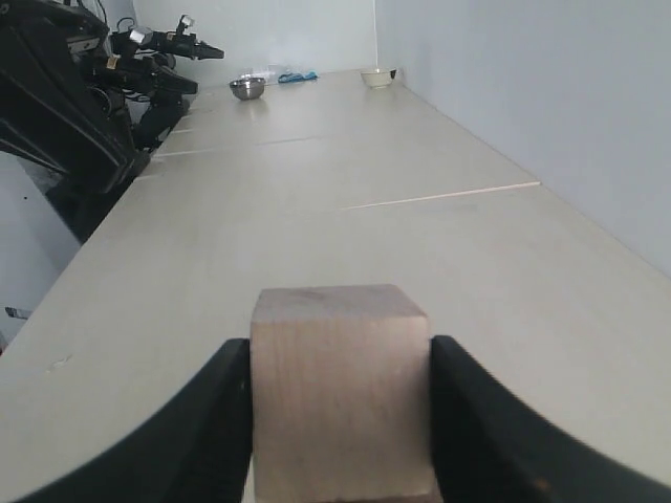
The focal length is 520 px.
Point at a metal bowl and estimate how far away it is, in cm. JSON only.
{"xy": [247, 88], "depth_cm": 168.7}
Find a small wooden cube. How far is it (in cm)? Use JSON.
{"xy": [341, 351], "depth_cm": 10.6}
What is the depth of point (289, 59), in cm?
192.1
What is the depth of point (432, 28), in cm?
120.3
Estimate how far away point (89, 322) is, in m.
0.587
